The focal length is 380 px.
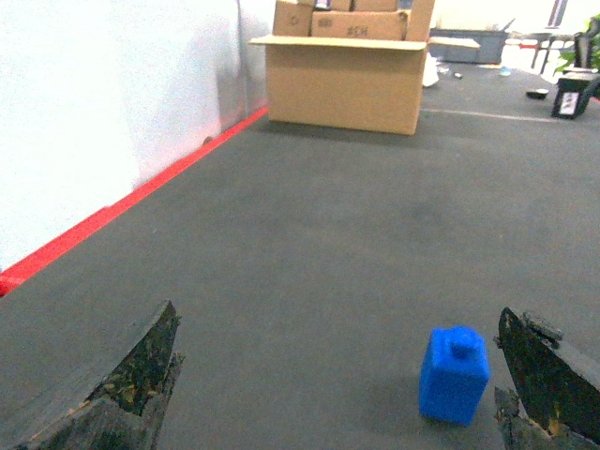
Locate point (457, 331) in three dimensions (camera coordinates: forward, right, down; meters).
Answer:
(0.317, 0.125, 0.081)

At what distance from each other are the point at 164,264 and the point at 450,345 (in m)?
0.405

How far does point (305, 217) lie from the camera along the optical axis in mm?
677

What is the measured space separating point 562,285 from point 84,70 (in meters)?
0.818

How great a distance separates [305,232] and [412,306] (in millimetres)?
225

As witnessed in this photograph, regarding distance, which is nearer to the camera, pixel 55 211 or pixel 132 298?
pixel 132 298

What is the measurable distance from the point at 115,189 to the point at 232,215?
260 millimetres

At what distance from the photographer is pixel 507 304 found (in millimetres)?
482

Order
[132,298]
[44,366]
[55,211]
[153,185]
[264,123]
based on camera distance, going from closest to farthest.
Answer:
[44,366] < [132,298] < [55,211] < [153,185] < [264,123]

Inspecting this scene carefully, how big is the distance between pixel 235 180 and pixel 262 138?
0.967ft

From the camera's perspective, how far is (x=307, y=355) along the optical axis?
0.408 meters

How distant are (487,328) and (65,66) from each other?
72.7 centimetres

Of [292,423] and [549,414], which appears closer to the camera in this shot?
[549,414]

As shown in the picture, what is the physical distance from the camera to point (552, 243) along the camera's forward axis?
61.7 centimetres

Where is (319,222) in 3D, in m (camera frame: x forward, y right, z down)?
(0.660, 0.018, -0.021)

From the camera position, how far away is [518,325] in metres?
0.092

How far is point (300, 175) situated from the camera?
0.846m

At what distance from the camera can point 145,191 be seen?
78.1 cm

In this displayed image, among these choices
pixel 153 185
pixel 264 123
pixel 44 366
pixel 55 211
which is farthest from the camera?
pixel 264 123

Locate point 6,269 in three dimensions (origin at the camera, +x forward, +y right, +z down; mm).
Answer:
(546, -438, 50)

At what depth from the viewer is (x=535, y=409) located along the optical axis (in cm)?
8.5

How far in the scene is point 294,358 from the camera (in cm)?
40.4

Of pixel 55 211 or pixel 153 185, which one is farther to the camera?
pixel 153 185
